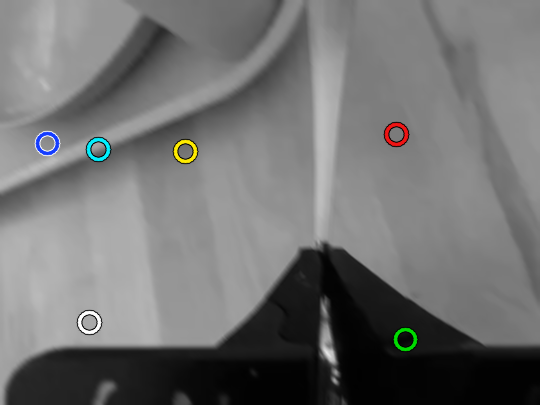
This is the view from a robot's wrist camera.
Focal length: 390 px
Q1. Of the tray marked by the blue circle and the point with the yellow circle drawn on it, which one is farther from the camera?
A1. the tray marked by the blue circle

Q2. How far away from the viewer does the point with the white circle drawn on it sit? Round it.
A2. roughly 10 in

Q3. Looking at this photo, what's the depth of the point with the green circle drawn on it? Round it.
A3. roughly 2 in

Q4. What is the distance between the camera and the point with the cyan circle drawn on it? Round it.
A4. roughly 9 in

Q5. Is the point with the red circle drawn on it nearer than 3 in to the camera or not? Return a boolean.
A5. false

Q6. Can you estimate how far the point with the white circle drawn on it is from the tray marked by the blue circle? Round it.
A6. roughly 5 in

